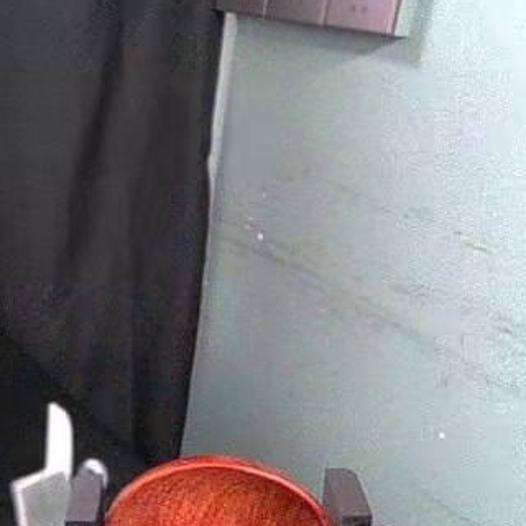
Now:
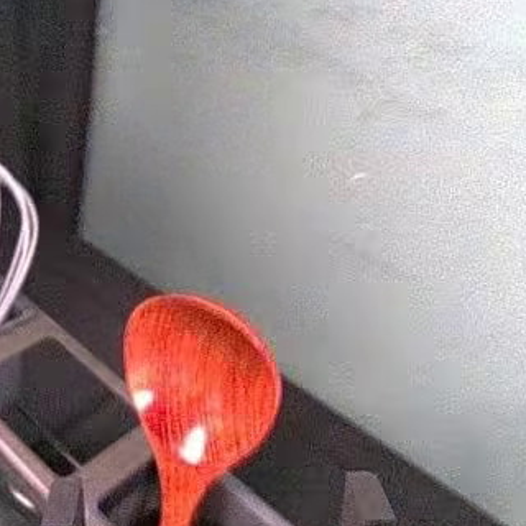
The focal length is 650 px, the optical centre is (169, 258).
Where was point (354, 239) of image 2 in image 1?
[443, 495]
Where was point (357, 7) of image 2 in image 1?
[431, 288]
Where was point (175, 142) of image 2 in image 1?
[270, 384]
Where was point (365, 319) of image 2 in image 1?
out of view
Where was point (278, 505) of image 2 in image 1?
out of view
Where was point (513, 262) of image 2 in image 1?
out of view
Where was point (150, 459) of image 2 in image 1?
out of view
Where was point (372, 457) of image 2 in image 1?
out of view
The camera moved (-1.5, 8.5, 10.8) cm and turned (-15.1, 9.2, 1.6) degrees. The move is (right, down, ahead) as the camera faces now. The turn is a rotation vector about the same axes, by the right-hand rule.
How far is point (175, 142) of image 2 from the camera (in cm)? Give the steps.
In image 1: (270, 384)
Lens distortion: small
Without the rotation = (270, 384) rotated by (15.1, -9.2, -1.6) degrees = (165, 209)
Parallax in y = 209 - 142 = 67 px
Pixels from centre = 209 - 258 = -49 px
Depth = (focal length * move down - pixels from centre * move ahead) / parallax = (650 * 8.5 - (-49) * 10.8) / 67 = (5525 - (-529.2)) / 67 = 6054.2 / 67 = 90.4 cm
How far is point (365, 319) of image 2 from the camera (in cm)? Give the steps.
In image 1: out of view, so can't triangulate
Depth by eye ~ 81.1 cm
